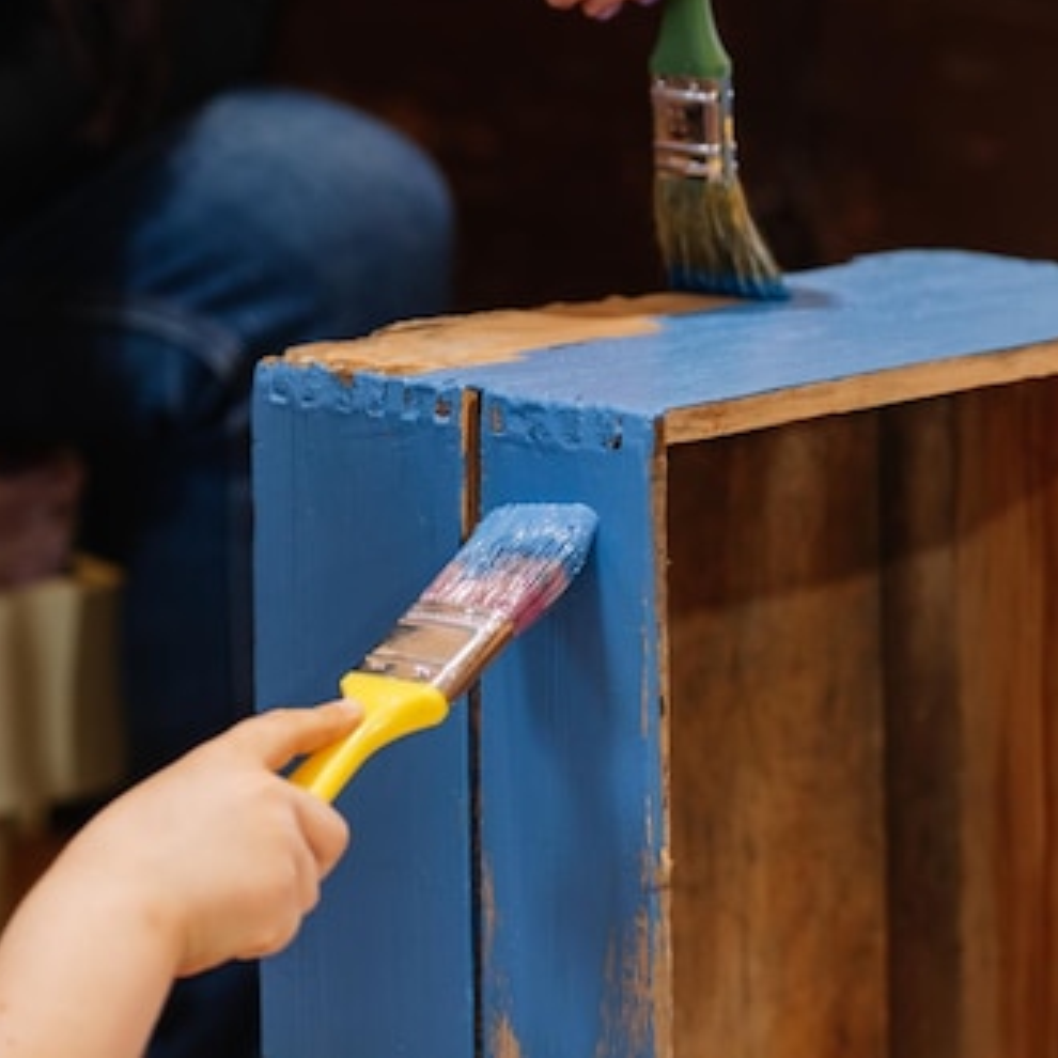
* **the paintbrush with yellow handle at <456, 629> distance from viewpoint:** 148.8 cm.
